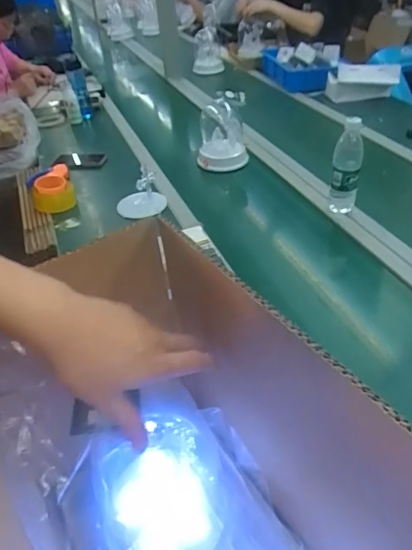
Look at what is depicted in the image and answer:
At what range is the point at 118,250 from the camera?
40.1 centimetres

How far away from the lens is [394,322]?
121.5cm

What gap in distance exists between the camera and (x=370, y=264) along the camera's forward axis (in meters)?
1.202

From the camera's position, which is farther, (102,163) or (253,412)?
(102,163)

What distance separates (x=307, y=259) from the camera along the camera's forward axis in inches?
50.34

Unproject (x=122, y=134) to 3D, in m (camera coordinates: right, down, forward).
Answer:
(-0.313, -0.531, 1.657)

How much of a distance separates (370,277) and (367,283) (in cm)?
2.1

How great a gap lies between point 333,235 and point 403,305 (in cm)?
27.9

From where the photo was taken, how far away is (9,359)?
1.264 feet

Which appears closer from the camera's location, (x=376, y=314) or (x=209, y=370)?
(x=209, y=370)

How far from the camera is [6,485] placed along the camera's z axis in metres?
0.347

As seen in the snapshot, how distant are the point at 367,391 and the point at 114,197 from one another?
116.2cm

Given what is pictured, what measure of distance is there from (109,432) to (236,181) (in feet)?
3.592

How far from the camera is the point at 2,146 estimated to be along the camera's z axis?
4.718 ft

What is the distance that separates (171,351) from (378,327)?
1044 mm

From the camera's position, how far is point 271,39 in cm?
258.5

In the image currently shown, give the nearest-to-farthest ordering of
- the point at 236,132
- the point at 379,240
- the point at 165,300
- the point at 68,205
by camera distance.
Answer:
the point at 165,300 → the point at 379,240 → the point at 68,205 → the point at 236,132

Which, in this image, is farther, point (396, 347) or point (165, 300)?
point (396, 347)

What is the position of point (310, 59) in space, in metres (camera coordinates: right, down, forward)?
(0.480, -0.984, 1.994)

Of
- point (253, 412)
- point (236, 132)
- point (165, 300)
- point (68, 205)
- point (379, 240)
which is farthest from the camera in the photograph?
point (236, 132)

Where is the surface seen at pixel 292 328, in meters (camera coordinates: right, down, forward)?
(0.058, 0.036, 0.297)

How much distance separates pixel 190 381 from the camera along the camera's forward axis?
1.665ft

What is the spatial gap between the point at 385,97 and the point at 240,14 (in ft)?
3.448
